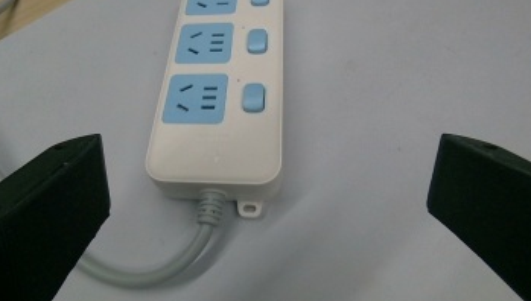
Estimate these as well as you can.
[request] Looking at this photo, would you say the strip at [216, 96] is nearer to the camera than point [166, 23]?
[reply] yes
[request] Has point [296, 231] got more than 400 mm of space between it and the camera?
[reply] no
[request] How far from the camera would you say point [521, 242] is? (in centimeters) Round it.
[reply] The camera is 7 cm from point [521, 242].
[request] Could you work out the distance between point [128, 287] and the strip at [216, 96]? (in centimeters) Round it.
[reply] Just about 11 cm.
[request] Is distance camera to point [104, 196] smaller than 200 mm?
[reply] yes
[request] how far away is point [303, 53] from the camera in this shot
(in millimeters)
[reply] Maybe 231 mm.
